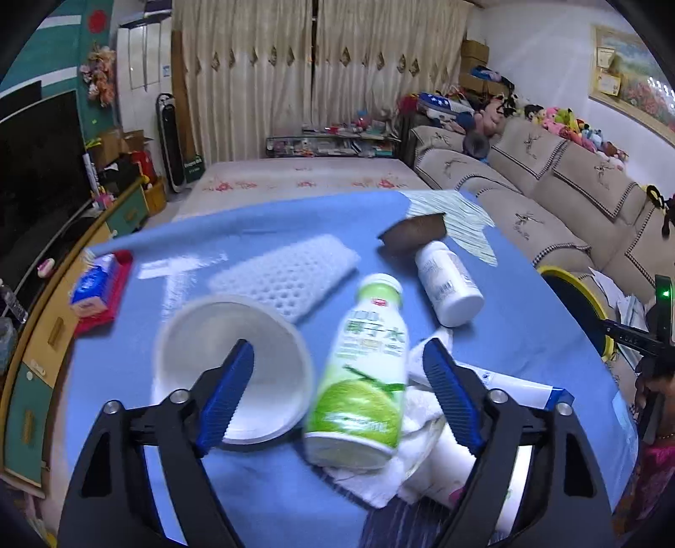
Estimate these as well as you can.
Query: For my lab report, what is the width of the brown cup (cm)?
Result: 3.6 centimeters
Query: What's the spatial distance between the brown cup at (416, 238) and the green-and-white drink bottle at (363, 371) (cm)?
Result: 17.0 centimeters
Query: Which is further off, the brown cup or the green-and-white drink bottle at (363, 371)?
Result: the brown cup
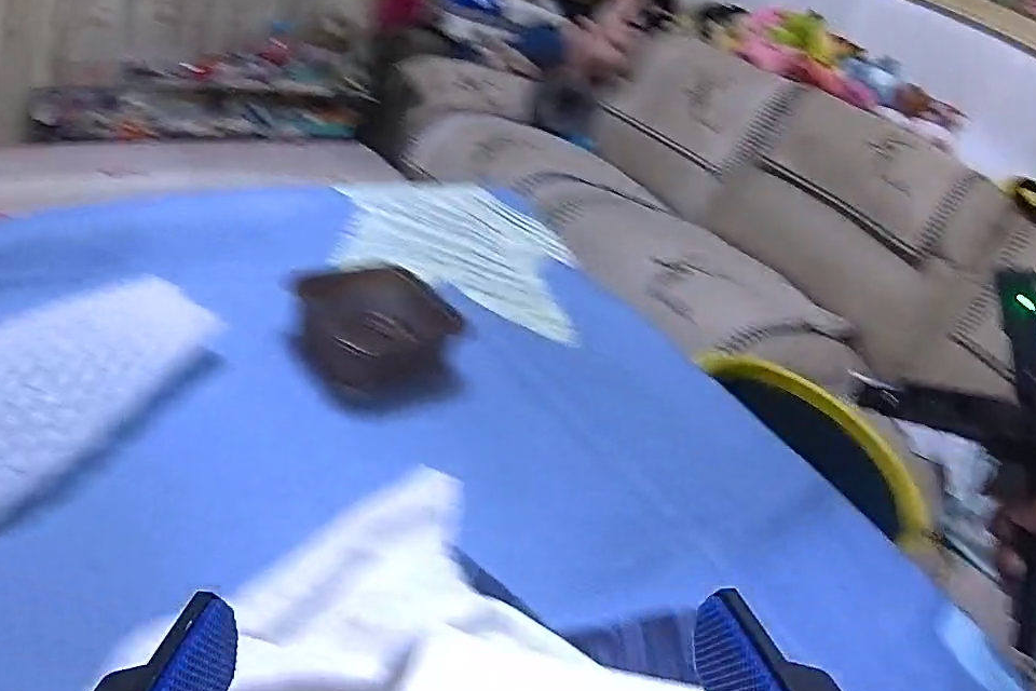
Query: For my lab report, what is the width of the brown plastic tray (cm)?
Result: 7.9 centimeters
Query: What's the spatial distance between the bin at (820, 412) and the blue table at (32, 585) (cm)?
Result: 59.7 centimeters
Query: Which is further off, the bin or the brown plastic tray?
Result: the bin
